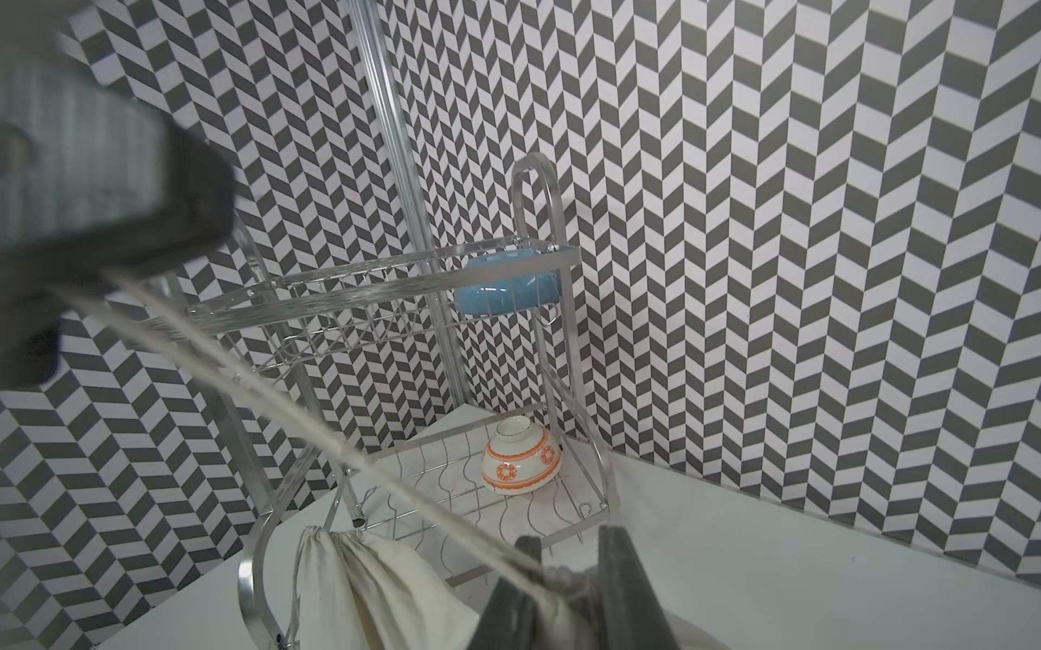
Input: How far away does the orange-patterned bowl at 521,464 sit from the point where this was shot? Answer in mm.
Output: Depth: 469 millimeters.
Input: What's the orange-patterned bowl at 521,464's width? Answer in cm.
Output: About 9.6 centimeters.
